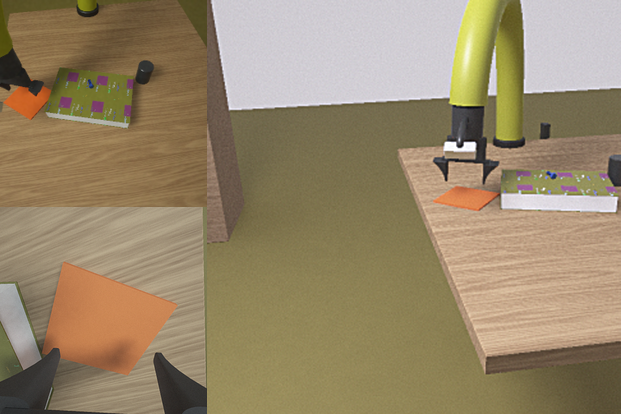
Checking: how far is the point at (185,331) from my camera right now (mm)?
151 millimeters
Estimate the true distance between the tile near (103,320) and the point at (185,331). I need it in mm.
85 millimeters
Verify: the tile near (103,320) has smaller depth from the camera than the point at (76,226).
No
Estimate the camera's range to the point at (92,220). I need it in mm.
103 millimeters
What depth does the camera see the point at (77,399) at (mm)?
215 millimeters
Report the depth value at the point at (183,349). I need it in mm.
163 millimeters
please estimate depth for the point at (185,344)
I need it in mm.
160 millimeters
